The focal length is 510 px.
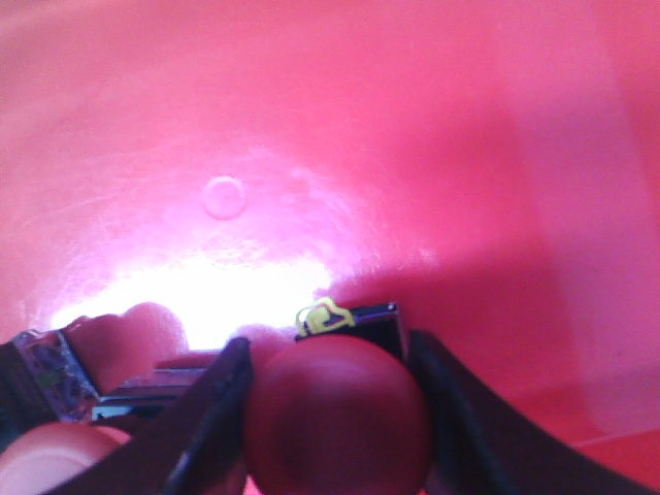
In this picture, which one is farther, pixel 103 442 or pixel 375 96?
pixel 375 96

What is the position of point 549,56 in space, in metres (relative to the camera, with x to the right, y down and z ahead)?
(0.075, -0.060, 0.172)

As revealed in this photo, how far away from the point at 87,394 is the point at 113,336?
0.070ft

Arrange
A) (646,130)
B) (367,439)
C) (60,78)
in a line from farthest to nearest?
(60,78) → (646,130) → (367,439)

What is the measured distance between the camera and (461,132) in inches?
6.87

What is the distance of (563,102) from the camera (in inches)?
6.76

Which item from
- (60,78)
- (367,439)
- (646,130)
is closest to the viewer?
(367,439)

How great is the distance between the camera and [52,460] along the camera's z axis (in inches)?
4.18

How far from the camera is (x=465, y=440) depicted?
0.074 metres

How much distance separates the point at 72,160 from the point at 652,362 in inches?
8.40

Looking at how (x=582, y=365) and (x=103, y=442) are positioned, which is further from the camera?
(x=582, y=365)

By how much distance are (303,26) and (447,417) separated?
0.476 feet

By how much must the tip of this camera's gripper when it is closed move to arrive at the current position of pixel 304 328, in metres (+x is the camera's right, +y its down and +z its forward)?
(-0.010, 0.000, 0.057)

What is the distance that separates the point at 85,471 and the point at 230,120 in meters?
0.137

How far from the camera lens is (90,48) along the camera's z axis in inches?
7.45

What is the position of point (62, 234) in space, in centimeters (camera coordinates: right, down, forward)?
(-9.8, 0.0, 18.9)

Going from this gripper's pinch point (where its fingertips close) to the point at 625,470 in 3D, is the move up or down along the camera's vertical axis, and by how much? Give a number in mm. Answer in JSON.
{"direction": "down", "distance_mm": 44}

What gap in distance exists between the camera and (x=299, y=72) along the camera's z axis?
0.181m

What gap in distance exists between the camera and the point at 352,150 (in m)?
0.179

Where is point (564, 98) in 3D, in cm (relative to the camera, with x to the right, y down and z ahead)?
(8.0, -4.6, 17.2)

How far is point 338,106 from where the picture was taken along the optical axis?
0.179m

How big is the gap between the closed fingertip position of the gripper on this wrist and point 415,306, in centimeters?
6.5

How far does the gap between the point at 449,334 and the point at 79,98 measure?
158mm

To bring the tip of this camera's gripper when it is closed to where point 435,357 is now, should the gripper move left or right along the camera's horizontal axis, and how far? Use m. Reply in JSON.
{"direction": "right", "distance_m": 0.018}

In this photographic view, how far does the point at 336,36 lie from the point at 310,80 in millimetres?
18

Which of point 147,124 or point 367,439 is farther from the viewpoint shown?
point 147,124

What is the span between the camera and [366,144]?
0.178m
